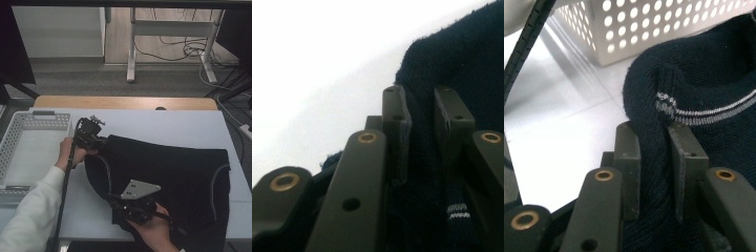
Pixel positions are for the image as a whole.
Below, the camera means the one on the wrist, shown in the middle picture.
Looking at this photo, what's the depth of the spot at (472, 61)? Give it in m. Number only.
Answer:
0.170
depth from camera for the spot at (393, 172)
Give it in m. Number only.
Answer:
0.094
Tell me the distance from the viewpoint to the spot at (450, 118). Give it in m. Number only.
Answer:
0.086
